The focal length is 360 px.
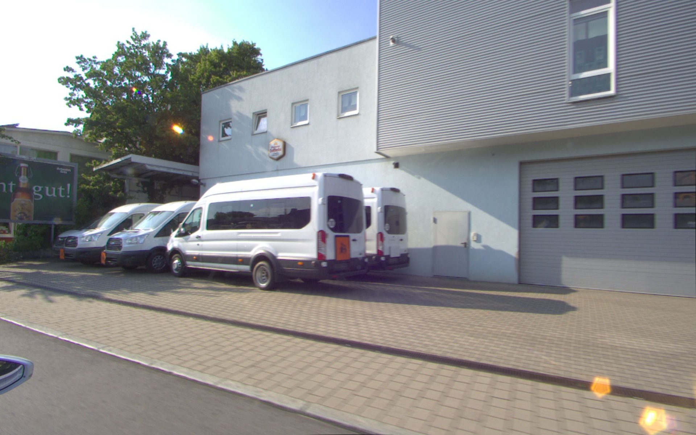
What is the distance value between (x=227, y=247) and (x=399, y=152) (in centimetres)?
624

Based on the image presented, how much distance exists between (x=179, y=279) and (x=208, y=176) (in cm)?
939

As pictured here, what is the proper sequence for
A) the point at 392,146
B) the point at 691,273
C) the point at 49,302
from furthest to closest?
the point at 392,146
the point at 691,273
the point at 49,302

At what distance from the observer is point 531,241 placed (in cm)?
1045

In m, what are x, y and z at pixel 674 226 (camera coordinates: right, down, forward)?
(8.00, 0.06, 8.73)

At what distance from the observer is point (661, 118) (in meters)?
7.94

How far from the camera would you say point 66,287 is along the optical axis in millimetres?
8802

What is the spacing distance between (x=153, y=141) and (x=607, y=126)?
20.1 meters

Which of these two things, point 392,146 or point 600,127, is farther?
point 392,146

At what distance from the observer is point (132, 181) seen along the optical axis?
19.3 metres

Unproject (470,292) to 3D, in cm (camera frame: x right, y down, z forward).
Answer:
(304, 165, 888)

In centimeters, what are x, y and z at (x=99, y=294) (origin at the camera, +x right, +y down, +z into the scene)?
(-555, 150, 792)

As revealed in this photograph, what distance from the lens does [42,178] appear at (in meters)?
16.1

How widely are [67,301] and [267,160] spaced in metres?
10.2

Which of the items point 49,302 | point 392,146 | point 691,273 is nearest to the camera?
point 49,302

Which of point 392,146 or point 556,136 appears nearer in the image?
point 556,136

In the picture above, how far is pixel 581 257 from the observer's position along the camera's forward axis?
384 inches

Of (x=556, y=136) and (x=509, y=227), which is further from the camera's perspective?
(x=509, y=227)

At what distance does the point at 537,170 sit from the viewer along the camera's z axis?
10.4 meters

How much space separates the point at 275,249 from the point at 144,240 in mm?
5362

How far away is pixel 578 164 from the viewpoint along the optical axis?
32.4 ft

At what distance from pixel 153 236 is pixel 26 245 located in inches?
349

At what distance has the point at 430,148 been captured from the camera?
37.0 feet
